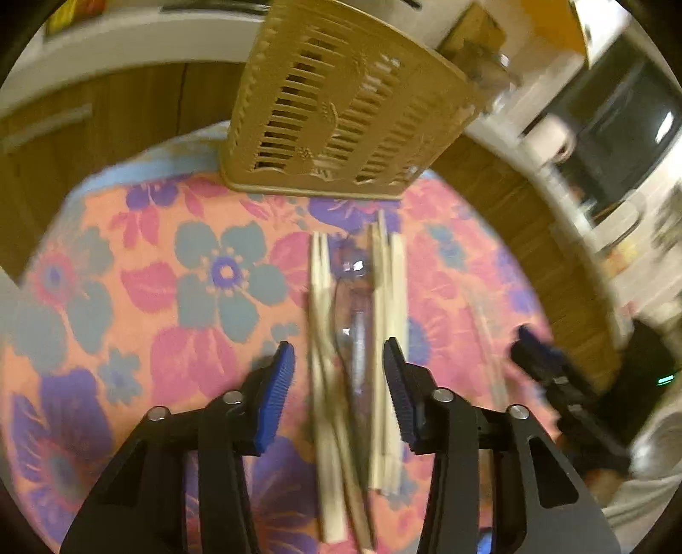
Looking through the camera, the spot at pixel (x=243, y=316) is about 5 in away.
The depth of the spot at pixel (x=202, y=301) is 5 in.
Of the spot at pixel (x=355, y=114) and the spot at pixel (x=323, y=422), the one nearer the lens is the spot at pixel (x=323, y=422).
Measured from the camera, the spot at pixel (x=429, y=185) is 13 in away.
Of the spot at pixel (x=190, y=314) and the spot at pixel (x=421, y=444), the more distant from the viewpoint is the spot at pixel (x=190, y=314).
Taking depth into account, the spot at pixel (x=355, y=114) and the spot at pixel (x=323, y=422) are 7 in apart.
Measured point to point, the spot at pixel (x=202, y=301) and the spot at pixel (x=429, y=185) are 12 in apart.
